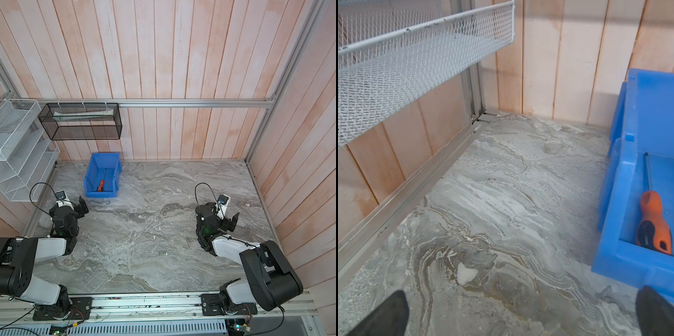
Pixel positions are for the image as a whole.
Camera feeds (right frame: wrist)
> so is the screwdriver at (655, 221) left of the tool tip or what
no
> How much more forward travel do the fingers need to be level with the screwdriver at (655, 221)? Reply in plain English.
In the gripper's forward direction, the gap from the tips to the screwdriver at (655, 221) measures 114 millimetres.
